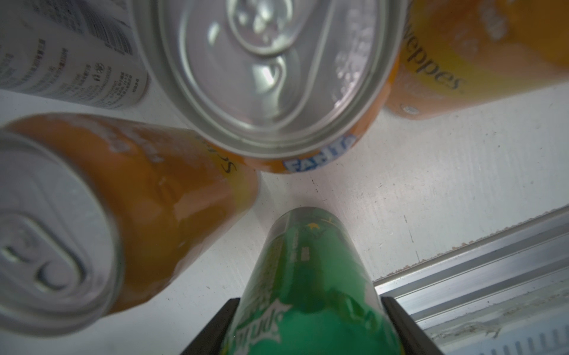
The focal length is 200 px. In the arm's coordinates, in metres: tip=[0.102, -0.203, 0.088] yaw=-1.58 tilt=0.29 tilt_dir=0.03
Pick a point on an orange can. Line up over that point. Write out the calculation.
Orange can: at (483, 51)
Spot straight below the gripper: (300, 233)
Gap right in the image ≈ 0.058 m
Gap up in the image ≈ 0.096 m
Image right, in the arm's axes = (cos(yaw), sin(yaw)) = (cos(-1.58), sin(-1.58)) = (-0.009, -1.000)
Image up, in the arm's axes = (-sin(yaw), cos(yaw)) = (1.000, -0.009)
Move = gap right · image right + gap up · image up = 0.058 · (-0.009, -1.000) + 0.096 · (1.000, -0.009) = (0.095, -0.059) m
Target = tip + move = (0.102, -0.203) + (0.095, -0.059) = (0.197, -0.262) m
Length of the move = √(0.095² + (-0.059)²) = 0.112 m
Lined up before the move (within 0.02 m)? 0.112 ≥ 0.02, so no
